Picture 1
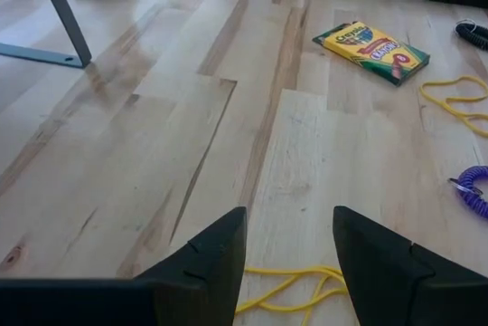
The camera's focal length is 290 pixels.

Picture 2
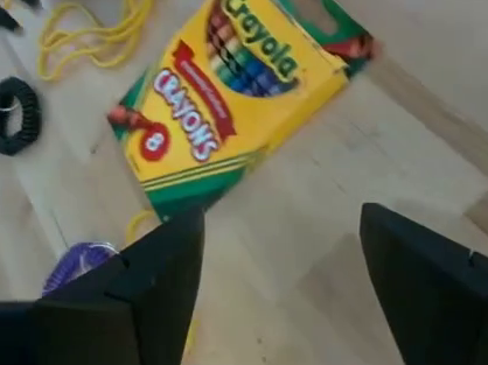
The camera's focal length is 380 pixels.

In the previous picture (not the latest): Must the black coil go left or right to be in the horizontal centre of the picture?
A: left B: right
A: left
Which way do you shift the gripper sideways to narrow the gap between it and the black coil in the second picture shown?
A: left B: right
A: left
